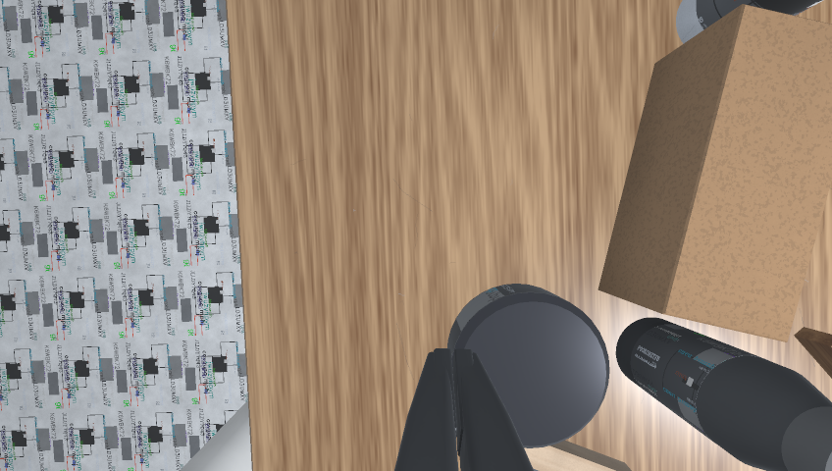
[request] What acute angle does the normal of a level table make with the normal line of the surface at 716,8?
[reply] 90°.
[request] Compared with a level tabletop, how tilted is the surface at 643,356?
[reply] 90°.
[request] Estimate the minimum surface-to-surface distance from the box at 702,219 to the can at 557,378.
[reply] 2.1 cm.
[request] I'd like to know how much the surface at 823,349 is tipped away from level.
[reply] 89°.
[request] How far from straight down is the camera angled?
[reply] 2°.
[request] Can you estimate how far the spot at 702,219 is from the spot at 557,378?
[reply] 10.2 cm.
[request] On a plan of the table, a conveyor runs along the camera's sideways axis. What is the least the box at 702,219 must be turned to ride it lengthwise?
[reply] 77°.
